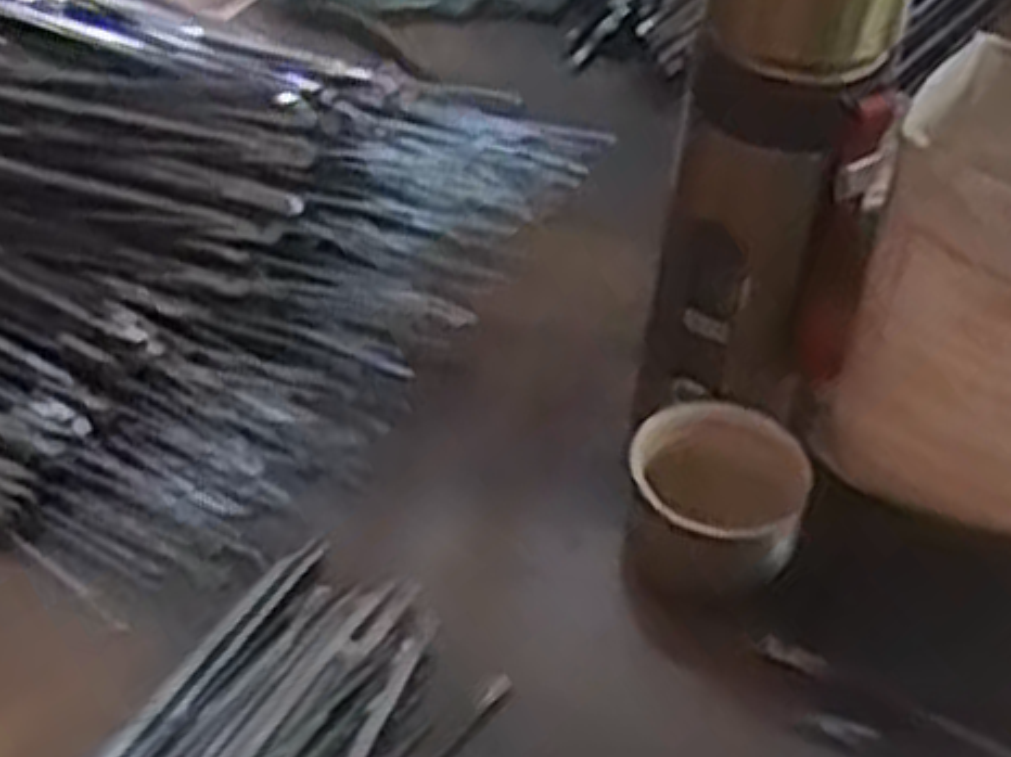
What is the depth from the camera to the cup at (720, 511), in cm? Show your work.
Edge pixels: (720, 401), (720, 599)
True size across the line of sight ≈ 7.1 cm
Size in pixels = 599 - 401 = 198 px
Focal length ≈ 1650 px
Depth = focal length × true size / size in pixels = 1650 × 7.1 / 198 = 59.2 cm
